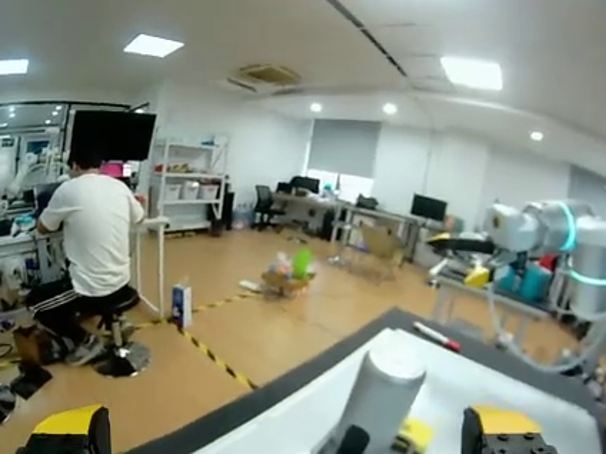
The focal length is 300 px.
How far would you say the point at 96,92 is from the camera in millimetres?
4122

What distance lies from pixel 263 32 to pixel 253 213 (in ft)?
11.764

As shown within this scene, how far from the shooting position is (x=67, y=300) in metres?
1.099

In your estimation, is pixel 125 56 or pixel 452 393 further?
pixel 125 56

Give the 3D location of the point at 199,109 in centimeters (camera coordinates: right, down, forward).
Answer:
(-167.2, -203.1, 459.4)

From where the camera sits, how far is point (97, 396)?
107.0 centimetres

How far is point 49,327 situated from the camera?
1132 millimetres

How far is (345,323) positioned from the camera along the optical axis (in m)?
2.398

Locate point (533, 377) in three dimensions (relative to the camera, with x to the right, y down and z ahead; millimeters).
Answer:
(563, 323, 499)

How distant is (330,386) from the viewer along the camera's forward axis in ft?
1.431

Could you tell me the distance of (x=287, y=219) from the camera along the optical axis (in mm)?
6108

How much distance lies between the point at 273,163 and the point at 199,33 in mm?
3390

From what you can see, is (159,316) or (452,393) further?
(159,316)

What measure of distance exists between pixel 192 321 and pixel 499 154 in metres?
4.958

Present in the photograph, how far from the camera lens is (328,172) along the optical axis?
19.976ft

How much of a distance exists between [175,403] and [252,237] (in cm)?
378.2

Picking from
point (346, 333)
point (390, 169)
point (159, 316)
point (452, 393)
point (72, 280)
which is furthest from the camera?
point (390, 169)

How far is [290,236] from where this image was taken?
214.82 inches

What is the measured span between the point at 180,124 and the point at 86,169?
11.651ft

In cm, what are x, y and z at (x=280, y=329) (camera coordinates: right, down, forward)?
(-16.3, 75.2, 214.2)

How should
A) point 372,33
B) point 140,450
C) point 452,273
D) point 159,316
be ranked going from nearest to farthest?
point 140,450 → point 452,273 → point 159,316 → point 372,33

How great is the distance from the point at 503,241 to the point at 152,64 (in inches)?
179.41

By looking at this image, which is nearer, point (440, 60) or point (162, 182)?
point (440, 60)
